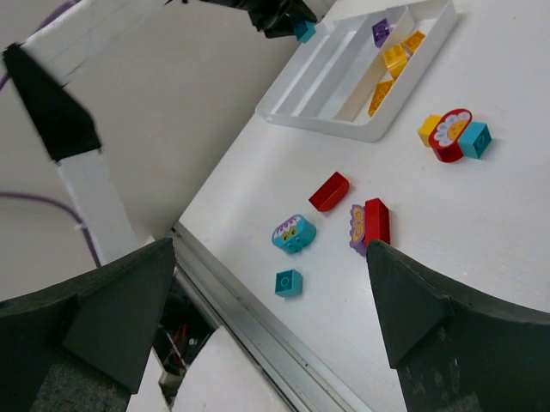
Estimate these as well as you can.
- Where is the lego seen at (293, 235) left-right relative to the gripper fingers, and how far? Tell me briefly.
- Looks like 0.8 in to the right.
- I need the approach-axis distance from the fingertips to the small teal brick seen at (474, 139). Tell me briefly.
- That'd be 9.0 in.
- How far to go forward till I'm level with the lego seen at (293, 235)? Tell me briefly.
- Around 8.0 in to go.
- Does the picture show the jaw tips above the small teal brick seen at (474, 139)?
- No.
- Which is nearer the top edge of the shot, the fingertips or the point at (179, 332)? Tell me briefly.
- The fingertips are closer to the top edge than the point at (179, 332).
